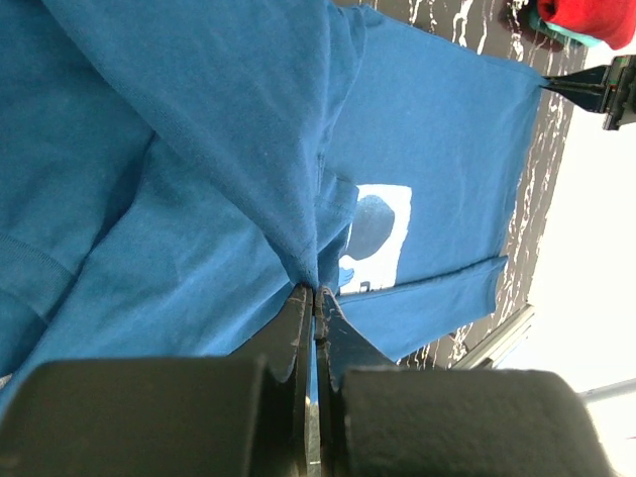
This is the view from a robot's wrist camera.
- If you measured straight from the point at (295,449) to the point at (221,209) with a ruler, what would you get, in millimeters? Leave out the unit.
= 183
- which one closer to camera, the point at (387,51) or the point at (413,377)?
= point at (413,377)
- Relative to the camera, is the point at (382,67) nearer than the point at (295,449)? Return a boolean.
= False
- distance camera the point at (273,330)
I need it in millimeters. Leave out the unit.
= 95
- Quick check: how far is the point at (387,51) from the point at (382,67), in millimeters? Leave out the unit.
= 13
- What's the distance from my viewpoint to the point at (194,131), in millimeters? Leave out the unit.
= 171
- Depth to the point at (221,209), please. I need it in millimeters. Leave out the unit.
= 231
